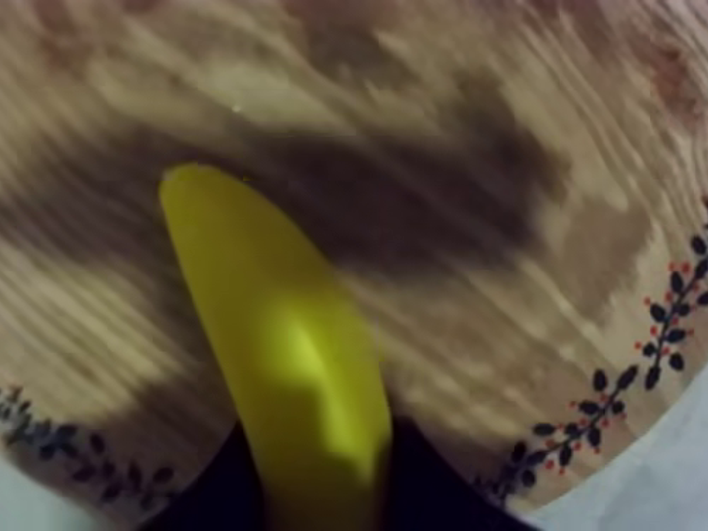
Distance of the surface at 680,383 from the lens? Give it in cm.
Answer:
17.0 centimetres
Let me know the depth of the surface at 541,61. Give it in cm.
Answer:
13.7 centimetres
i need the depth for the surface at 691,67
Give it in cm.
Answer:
13.6 centimetres
